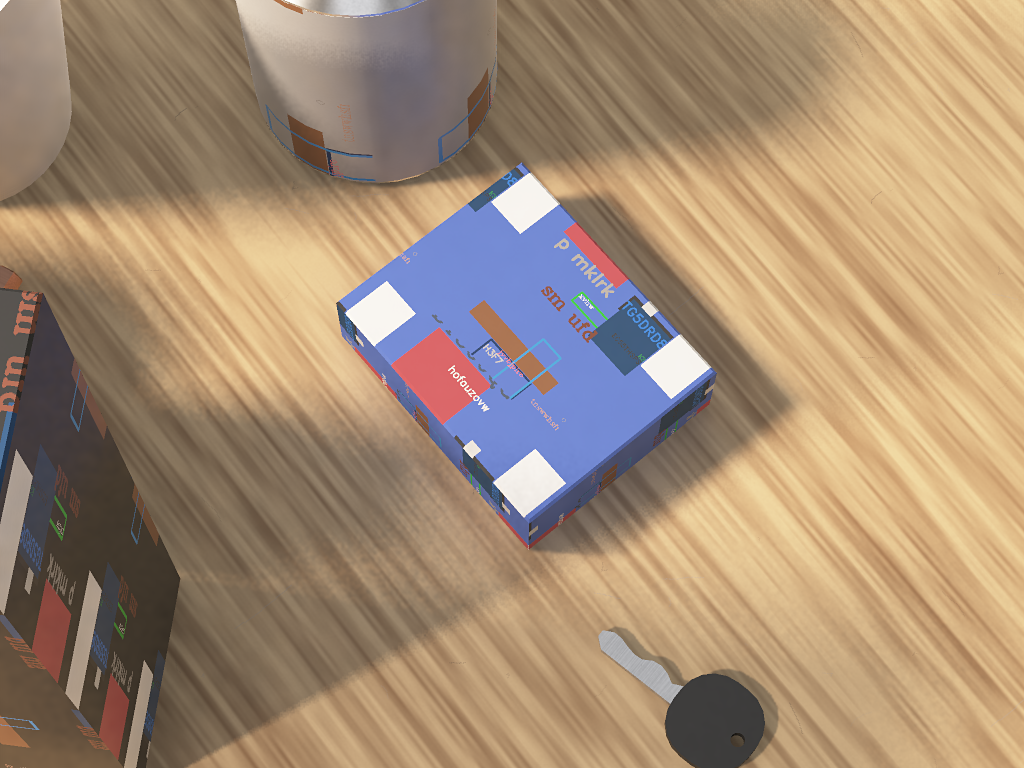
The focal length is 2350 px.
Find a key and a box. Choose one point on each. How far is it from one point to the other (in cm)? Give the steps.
Key: pixel (697, 709), depth ≈ 65.2 cm
Box: pixel (525, 354), depth ≈ 66.3 cm
Gap across the image ≈ 10.9 cm
Depth gap = 66.3 − 65.2 = 1.1 cm
Distance = √(gap across the image² + depth gap²) = √(10.9² + 1.1²) = 11.0 cm
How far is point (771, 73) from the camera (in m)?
0.724
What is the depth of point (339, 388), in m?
0.688
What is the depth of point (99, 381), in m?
0.689
